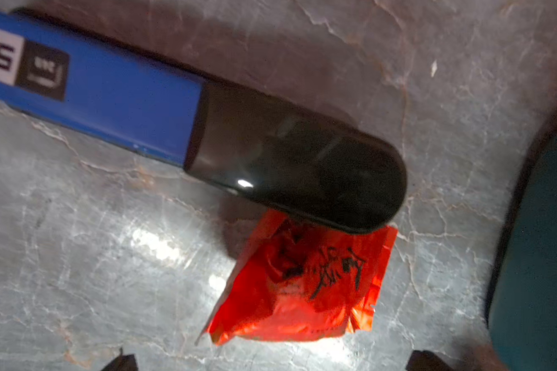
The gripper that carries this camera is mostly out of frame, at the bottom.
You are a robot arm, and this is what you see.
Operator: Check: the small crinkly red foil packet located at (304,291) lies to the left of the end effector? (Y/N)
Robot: N
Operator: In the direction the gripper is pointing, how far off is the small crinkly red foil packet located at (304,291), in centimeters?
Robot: 1.3 centimeters
